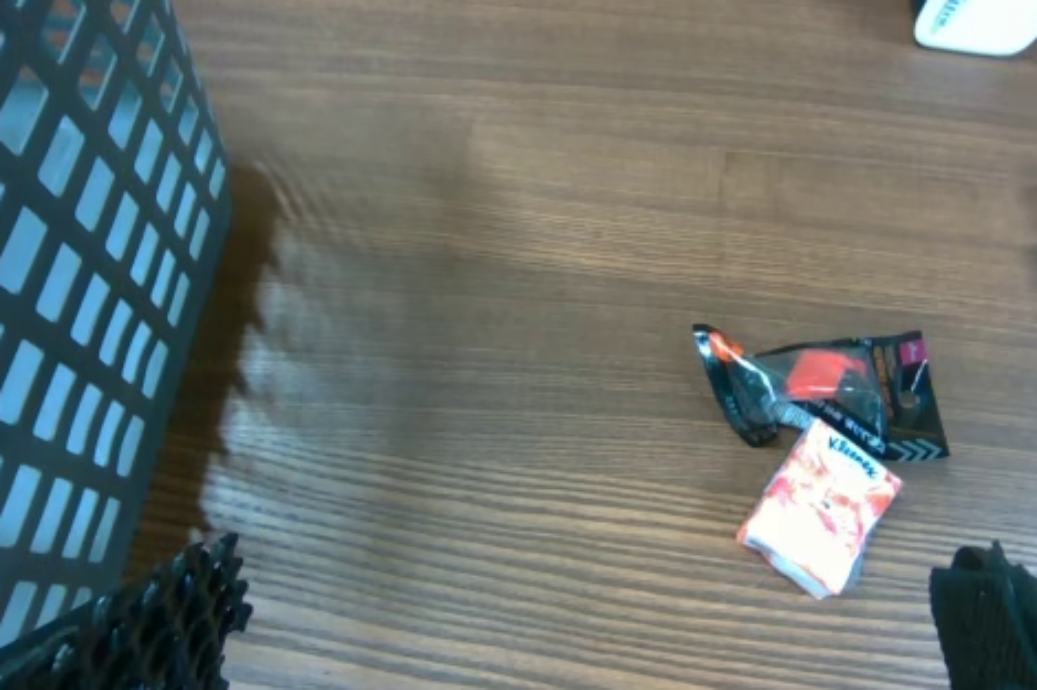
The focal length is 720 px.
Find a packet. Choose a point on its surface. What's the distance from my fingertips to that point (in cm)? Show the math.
Where the fingertips would meet: at (579, 589), depth ≈ 9.5 cm
Packet: at (852, 380), depth ≈ 38.4 cm
Forward = object depth − fingertip depth = 38.4 − 9.5 = 28.9 cm
Right of the fingertips ≈ 14.4 cm
Down from the fingertips ≈ -1.0 cm
Straight-line distance = √(forward² + right² + down²) = √(28.9² + 14.4² + (-1.0)²) = 32.3 cm
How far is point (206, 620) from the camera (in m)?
0.09
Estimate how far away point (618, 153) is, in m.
0.46
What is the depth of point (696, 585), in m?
0.36
